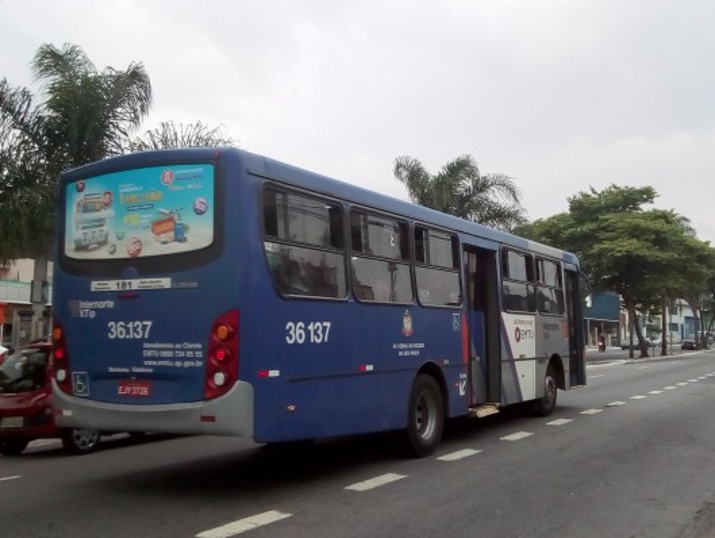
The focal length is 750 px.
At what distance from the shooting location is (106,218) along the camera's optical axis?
24.5ft

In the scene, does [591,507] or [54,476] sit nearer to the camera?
[591,507]

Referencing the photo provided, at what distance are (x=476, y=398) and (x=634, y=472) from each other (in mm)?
2663

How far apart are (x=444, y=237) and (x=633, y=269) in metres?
36.0

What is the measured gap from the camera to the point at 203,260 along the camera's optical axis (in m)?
6.79

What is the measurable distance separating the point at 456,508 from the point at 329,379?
174 cm

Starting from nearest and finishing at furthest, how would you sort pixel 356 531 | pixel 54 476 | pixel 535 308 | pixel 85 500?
pixel 356 531 → pixel 85 500 → pixel 54 476 → pixel 535 308

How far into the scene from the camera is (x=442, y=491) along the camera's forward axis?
741cm

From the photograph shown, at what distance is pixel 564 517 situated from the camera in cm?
649

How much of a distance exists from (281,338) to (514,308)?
5.99 metres

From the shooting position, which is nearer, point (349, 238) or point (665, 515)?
point (665, 515)

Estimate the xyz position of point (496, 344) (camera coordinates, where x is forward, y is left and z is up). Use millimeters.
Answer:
(11287, -2117, -1141)

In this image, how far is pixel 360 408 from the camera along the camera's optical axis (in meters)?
7.83

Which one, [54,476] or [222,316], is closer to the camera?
[222,316]

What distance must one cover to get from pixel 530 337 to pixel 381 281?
4.93 meters

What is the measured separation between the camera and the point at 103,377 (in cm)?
722

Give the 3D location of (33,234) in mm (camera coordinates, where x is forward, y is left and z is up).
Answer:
(17044, 7332, 777)

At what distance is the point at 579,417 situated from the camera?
1389 centimetres

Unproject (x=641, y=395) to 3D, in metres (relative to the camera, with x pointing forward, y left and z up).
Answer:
(18.56, -7.13, -3.18)

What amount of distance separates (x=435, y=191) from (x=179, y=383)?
2172 centimetres

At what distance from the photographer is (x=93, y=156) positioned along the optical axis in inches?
714

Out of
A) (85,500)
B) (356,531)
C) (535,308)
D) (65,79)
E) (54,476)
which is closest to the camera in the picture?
(356,531)

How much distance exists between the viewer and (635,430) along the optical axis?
12114 mm
